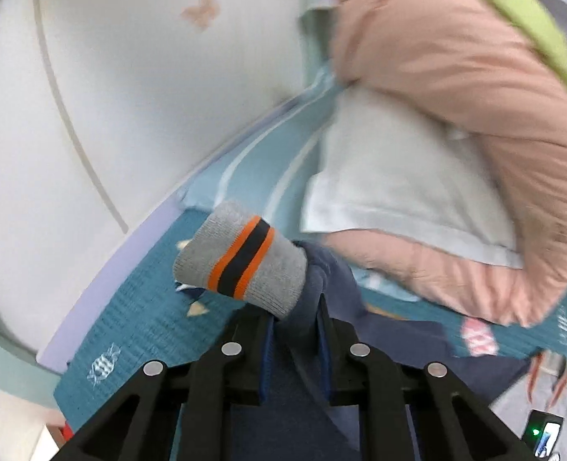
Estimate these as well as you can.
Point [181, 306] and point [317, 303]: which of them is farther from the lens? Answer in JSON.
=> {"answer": "point [181, 306]"}
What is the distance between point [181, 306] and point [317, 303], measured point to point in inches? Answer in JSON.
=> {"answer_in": 13.6}
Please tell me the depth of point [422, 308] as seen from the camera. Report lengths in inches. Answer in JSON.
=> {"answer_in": 14.0}
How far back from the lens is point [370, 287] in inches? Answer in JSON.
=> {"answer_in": 15.2}
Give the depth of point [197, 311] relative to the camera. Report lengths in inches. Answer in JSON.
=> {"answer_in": 14.9}
